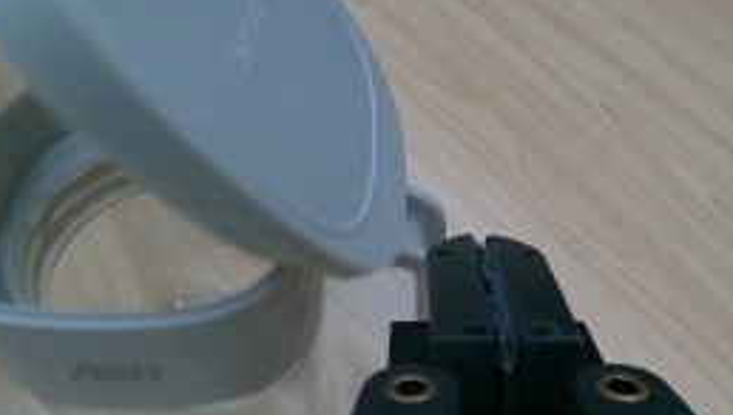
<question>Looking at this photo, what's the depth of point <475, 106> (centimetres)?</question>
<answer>about 32.1 cm</answer>
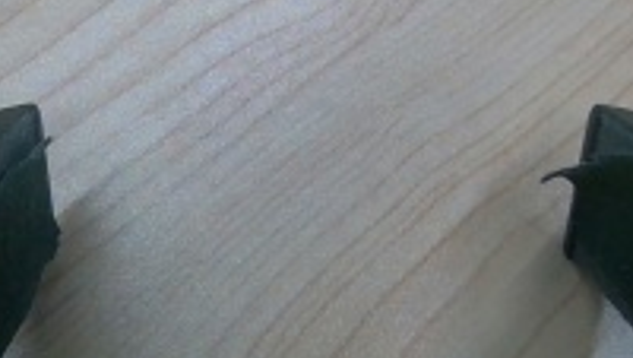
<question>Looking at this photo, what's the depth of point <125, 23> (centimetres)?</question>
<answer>about 11.7 cm</answer>
